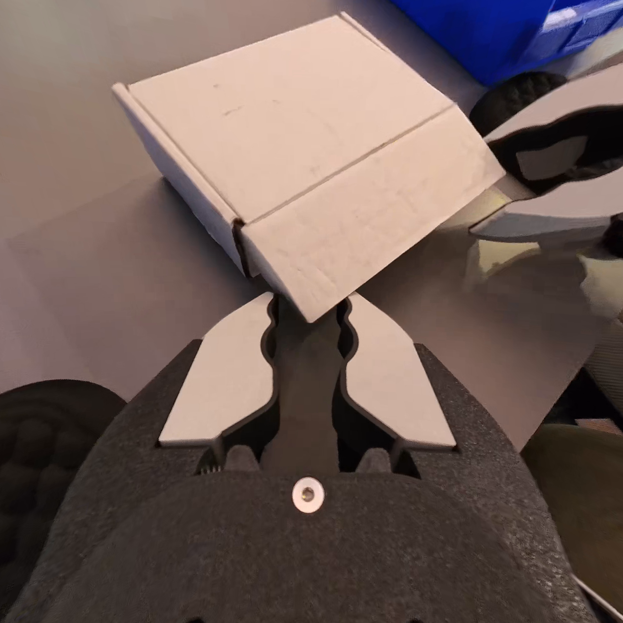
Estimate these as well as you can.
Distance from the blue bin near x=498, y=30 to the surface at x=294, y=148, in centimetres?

approx 25.4 centimetres

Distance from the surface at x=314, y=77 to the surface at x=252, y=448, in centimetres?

approx 18.4 centimetres

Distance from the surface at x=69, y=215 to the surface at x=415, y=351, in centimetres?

approx 21.5 centimetres

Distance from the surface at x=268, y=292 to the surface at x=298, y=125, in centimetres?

approx 8.8 centimetres

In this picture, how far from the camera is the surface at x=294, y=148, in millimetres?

I'd estimate 128 millimetres.

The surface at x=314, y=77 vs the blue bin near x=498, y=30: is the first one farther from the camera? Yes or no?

no

